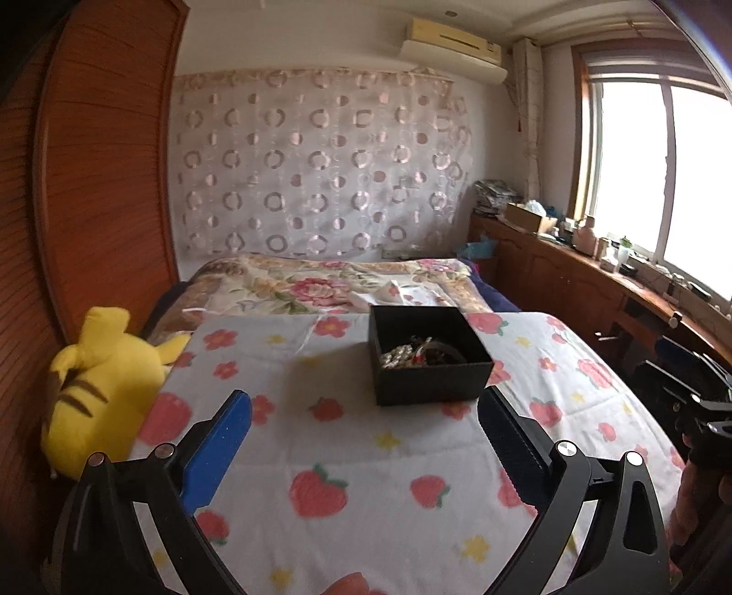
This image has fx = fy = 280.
[request] what depth is the spot at pixel 433,256 at
[reply] 2.27 meters or so.
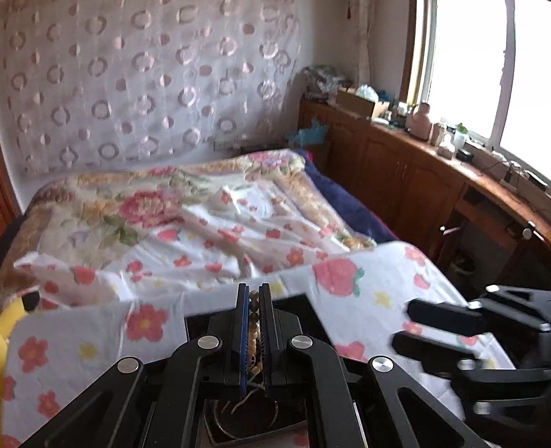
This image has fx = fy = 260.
[request] what depth is the spot at pixel 239,64 at
[reply] 1.63 meters or so.
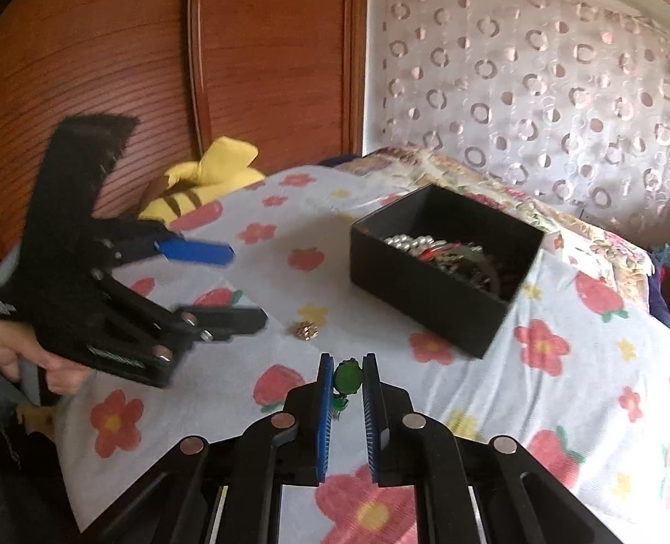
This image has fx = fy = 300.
[request] what depth is the spot at pixel 536,115 at
[reply] 1.32 meters or so.
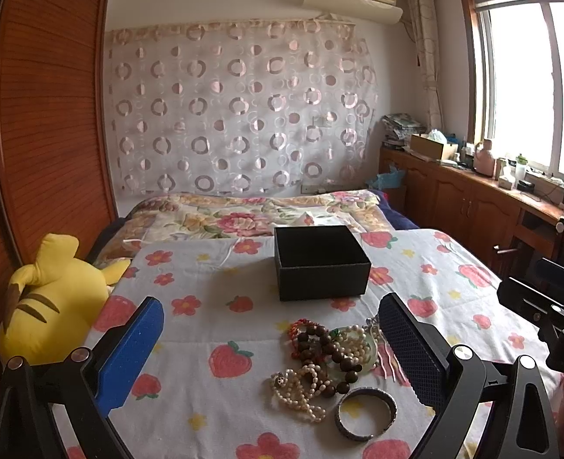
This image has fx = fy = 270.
[request] what depth is the spot at pixel 95,241 at
[reply] 1.00 meters or so.
